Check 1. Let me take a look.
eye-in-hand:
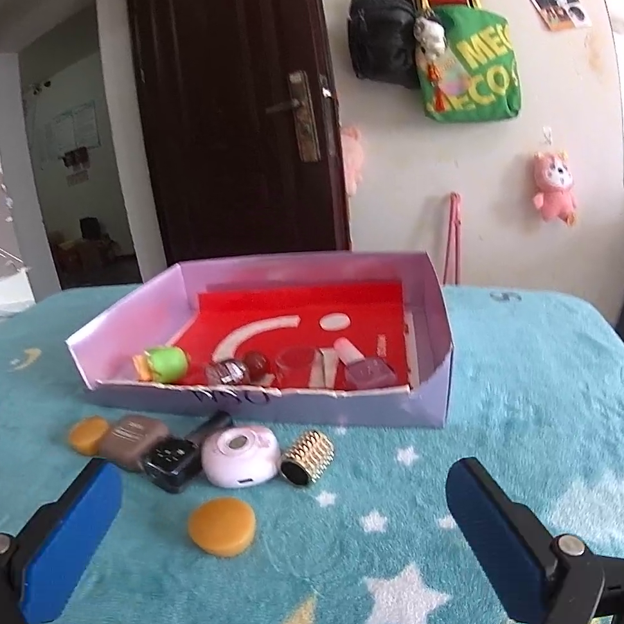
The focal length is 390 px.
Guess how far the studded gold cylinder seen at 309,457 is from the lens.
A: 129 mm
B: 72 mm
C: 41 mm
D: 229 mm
D
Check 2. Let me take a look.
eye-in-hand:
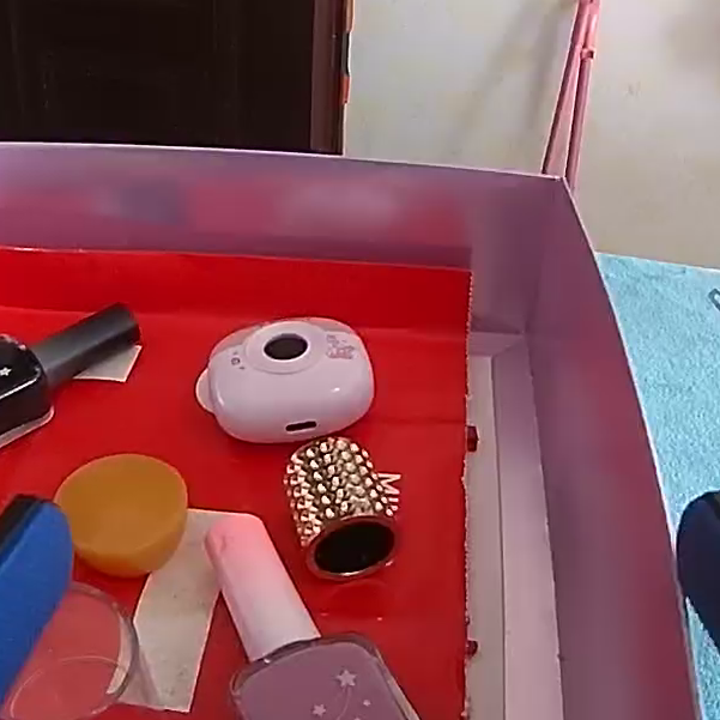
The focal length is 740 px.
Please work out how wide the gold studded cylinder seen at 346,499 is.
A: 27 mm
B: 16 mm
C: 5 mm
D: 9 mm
A
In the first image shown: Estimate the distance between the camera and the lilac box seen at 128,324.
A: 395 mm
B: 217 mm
A
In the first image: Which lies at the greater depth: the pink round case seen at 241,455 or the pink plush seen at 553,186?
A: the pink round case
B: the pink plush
B
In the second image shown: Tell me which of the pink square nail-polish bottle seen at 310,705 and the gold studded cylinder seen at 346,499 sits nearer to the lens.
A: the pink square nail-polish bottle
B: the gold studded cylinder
A
